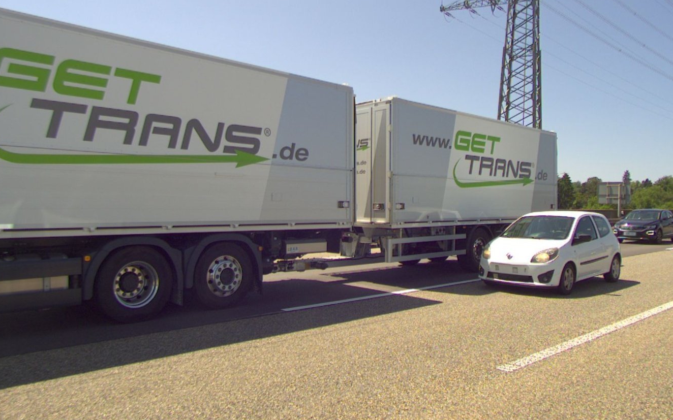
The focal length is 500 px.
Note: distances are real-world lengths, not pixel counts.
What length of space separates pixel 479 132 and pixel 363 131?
128 inches

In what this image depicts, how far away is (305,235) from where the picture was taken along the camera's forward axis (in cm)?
916

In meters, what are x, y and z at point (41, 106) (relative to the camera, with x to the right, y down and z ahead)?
(-3.43, -1.15, 5.76)

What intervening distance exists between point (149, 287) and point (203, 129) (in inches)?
88.8

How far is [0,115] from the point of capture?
5503 millimetres

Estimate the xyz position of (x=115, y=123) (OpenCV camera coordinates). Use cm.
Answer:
(-282, -106, 632)

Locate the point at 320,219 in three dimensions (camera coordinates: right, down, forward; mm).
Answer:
(-273, 149, 8627)

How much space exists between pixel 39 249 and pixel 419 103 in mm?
7316

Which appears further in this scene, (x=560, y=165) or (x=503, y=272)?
(x=560, y=165)

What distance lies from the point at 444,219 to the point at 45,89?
790cm

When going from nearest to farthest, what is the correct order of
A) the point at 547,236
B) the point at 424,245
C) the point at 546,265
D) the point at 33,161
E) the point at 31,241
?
the point at 33,161 → the point at 31,241 → the point at 546,265 → the point at 547,236 → the point at 424,245

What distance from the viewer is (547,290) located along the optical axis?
30.8 ft

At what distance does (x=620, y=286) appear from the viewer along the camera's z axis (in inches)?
390

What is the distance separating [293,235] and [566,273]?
4887 millimetres

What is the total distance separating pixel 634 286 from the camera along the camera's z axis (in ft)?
32.6

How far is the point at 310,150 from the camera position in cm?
853

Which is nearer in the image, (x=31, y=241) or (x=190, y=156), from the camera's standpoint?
(x=31, y=241)

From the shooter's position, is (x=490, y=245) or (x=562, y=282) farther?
(x=490, y=245)

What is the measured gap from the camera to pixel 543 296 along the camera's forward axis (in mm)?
8726

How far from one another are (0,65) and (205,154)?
268 centimetres

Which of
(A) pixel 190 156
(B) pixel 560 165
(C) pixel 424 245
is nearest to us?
(A) pixel 190 156

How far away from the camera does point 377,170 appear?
33.5ft

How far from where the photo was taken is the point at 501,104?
7854 cm
